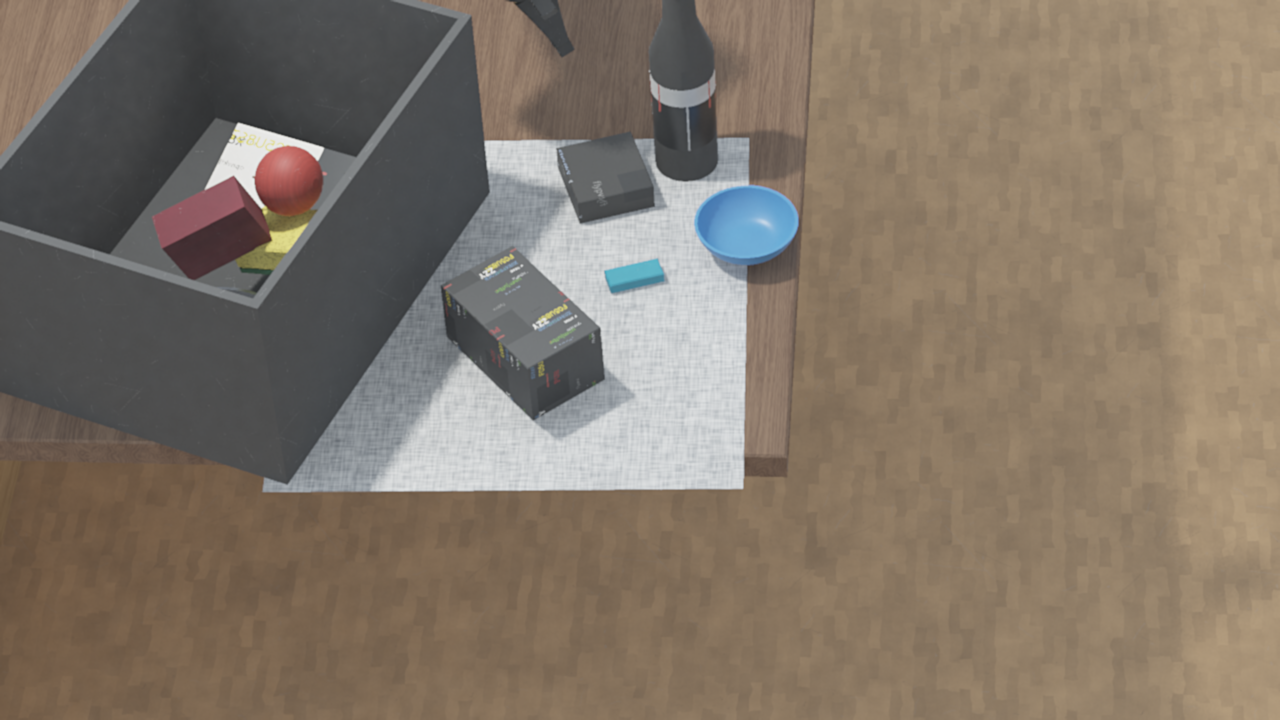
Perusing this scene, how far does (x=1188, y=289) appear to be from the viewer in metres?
4.31

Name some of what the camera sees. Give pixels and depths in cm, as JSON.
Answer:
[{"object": "box", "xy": [605, 177], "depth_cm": 347.0}]

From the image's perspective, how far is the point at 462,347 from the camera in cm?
335.3

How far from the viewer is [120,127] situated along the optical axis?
3415mm

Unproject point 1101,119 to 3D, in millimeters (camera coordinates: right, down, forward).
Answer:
(560, -292, 4517)

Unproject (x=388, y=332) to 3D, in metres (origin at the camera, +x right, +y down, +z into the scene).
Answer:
(-0.228, -0.025, 3.371)

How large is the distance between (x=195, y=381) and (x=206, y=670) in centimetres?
83.9

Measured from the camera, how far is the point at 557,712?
3922mm

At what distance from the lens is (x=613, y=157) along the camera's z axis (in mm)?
3488

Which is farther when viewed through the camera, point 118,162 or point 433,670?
point 433,670

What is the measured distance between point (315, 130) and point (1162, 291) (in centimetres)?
120.5

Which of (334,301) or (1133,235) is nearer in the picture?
(334,301)

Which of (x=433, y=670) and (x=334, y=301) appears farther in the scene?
(x=433, y=670)

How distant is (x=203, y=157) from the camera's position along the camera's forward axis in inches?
139.82

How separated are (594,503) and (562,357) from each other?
2.853 ft

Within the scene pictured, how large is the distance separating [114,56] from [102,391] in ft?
1.03

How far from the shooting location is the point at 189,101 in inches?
138.91

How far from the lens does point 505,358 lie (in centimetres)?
327.9
